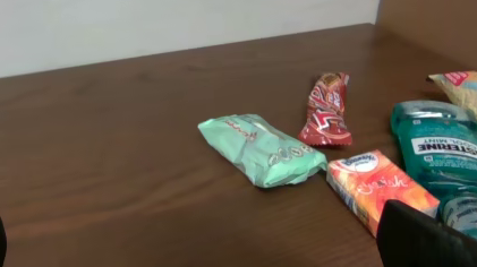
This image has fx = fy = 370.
sideways alignment to the red candy bar: right: 14.1 cm
the teal mouthwash bottle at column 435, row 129 left/right from fingers: right: 23.5 cm
the green packet offset left or right of the jaws: right: 7.8 cm
the red candy bar camera range: 37.1 cm
